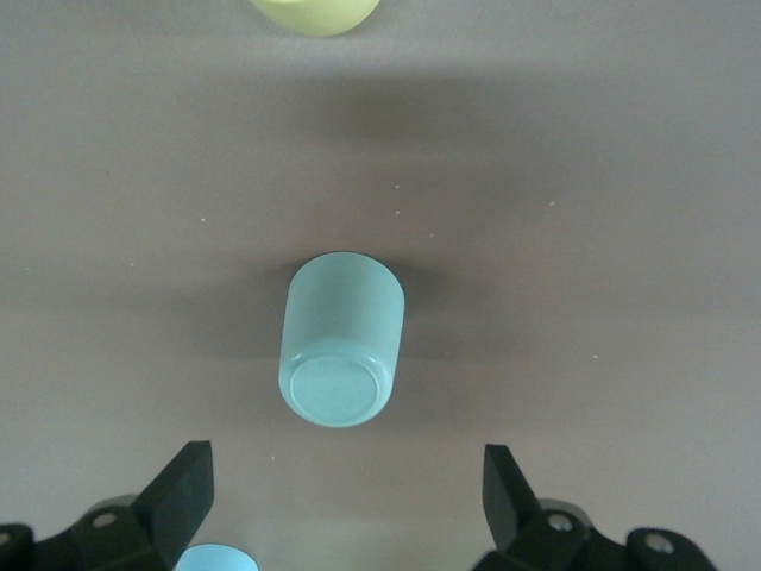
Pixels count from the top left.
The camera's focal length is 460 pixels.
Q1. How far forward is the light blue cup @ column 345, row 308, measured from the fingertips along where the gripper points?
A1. about 0.080 metres

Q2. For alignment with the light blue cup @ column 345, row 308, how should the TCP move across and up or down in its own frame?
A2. left 0.008 metres, then up 0.040 metres

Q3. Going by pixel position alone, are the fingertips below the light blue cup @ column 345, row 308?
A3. yes

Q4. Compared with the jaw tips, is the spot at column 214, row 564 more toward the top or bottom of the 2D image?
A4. bottom

